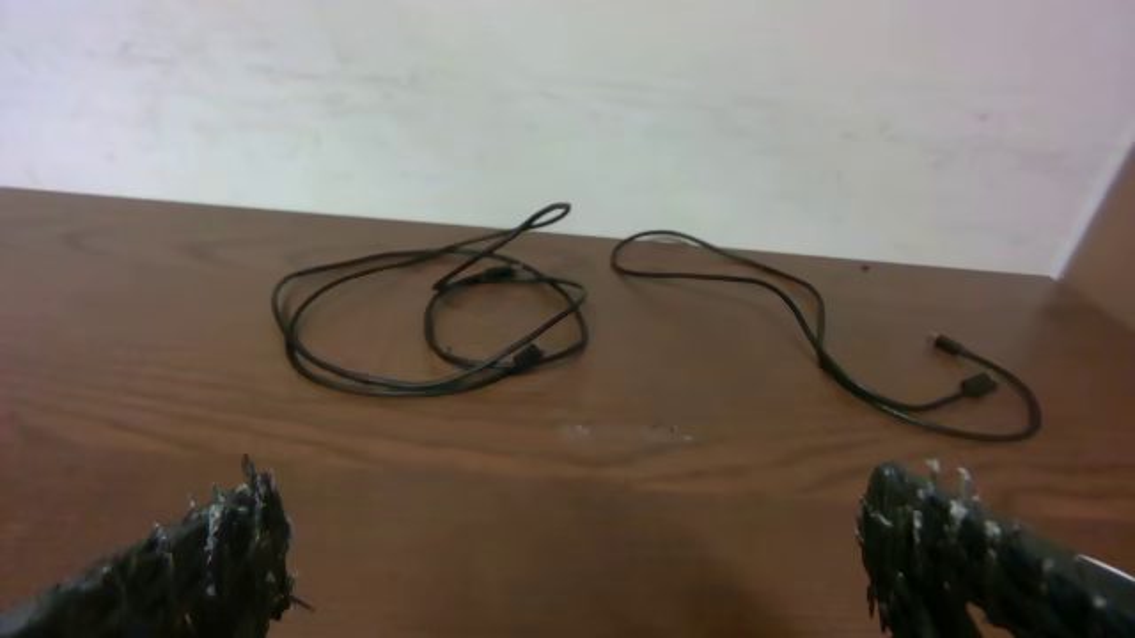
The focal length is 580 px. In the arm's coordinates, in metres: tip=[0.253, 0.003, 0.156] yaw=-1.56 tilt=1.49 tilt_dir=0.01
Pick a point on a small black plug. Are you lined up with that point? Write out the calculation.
Small black plug: pixel (979, 383)
Going straight down, the gripper lands: below the picture
Gap right in the picture: about 0.304 m
Gap up in the picture: about 0.267 m
Picture right, in the arm's axes = (cos(yaw), sin(yaw)) = (cos(-1.56), sin(-1.56)) = (0.011, -1.000)
Picture up, in the arm's axes = (-sin(yaw), cos(yaw)) = (1.000, 0.011)
Move = gap right * picture right + gap up * picture up = 0.304 * (0.011, -1.000) + 0.267 * (1.000, 0.011) = (0.270, -0.301) m
Goal = tip + move = (0.253, 0.003) + (0.270, -0.301) = (0.523, -0.298) m
Length of the move = sqrt(0.270^2 + (-0.301)^2) = 0.404 m
Lined up (within 0.02 m)? 0.404 >= 0.02, so no
